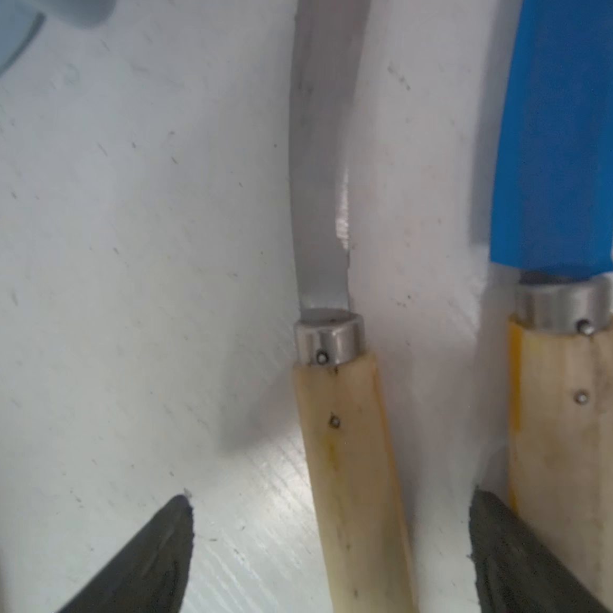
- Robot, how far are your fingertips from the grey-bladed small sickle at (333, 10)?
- 109mm.
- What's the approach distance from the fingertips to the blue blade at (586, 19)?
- 17mm.
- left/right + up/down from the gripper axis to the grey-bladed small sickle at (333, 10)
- 1mm to the right and 106mm up.
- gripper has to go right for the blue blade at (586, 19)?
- Yes.
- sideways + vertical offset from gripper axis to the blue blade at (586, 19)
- 45mm to the right and 103mm up.
